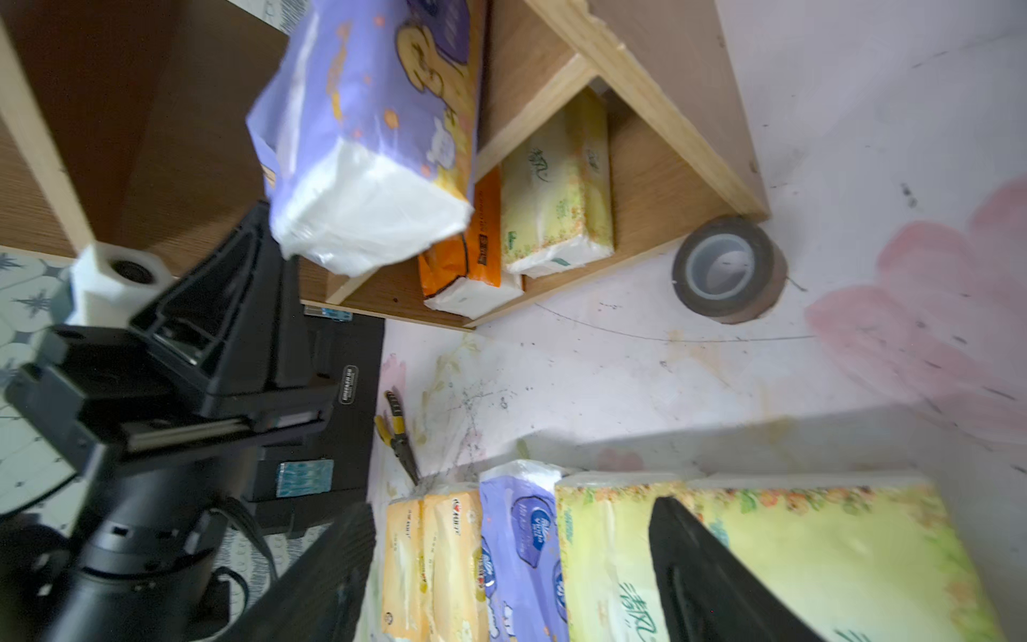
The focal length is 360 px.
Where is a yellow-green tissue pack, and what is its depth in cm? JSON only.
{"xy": [558, 215], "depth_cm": 27.0}
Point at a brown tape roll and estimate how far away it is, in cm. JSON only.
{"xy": [729, 273], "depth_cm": 21.3}
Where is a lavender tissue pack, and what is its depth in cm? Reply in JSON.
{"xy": [361, 121], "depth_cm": 11.0}
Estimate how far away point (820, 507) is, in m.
0.15
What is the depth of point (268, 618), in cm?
6.1
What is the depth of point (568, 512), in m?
0.24
